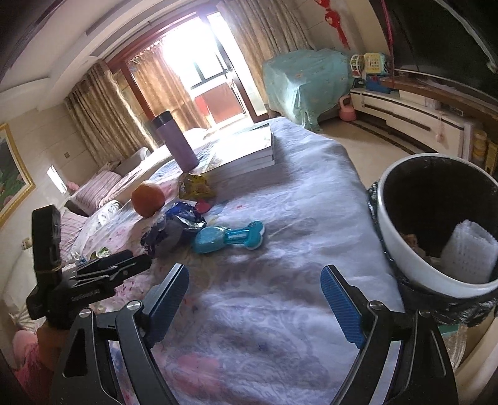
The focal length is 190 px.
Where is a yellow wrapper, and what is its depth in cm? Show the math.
Position in the image: (198, 187)
Opposite edges: (196, 201), (200, 175)
Size in pixels = √((200 − 196)² + (201 − 175)²) = 26 px
Physical size ≈ 5.2 cm
Depth = focal length × physical size / size in pixels = 190 × 5.2 / 26 = 38.0 cm
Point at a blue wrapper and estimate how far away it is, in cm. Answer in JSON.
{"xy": [177, 227], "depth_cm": 25.1}
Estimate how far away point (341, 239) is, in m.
0.171
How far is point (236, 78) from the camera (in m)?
2.177
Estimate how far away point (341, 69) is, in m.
1.269
